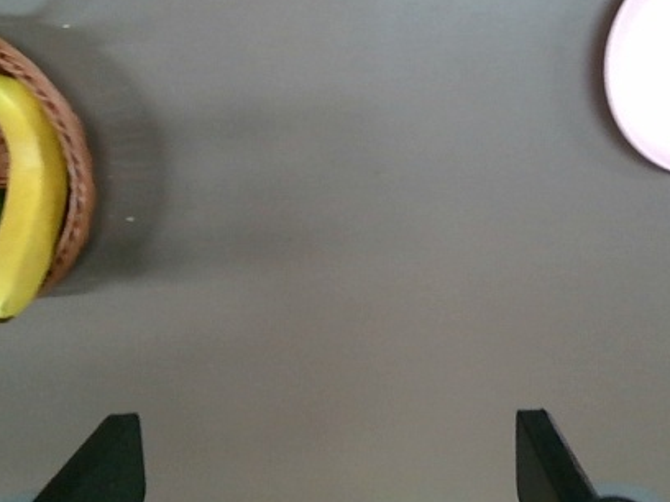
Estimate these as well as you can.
In image space from the wrist cam, does the gripper go up or down toward the banana?
(A) up
(B) down
Answer:
A
My fingers vs the banana: how far apart, left to right?
(A) left 0.245 m
(B) right 0.245 m
Answer:
A
